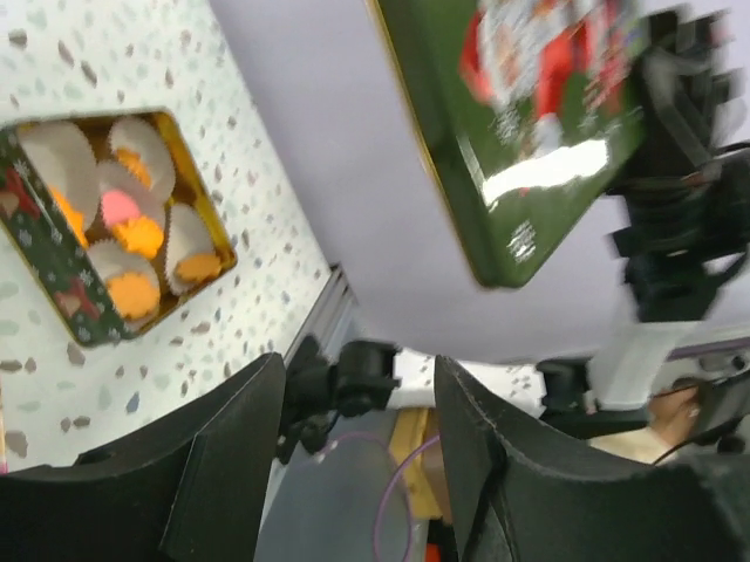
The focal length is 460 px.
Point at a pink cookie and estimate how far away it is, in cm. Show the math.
Pixel: (118, 205)
Endpoints: (113, 190), (123, 221)
Apparent size = sqrt((123 - 113)**2 + (221 - 190)**2) = 33 px
Actual size ~ 2.8 cm
Distance = focal length * actual size / apparent size = 460 * 2.8 / 33 = 39.0 cm
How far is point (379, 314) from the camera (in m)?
0.909
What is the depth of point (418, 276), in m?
0.854
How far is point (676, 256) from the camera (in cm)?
36.2
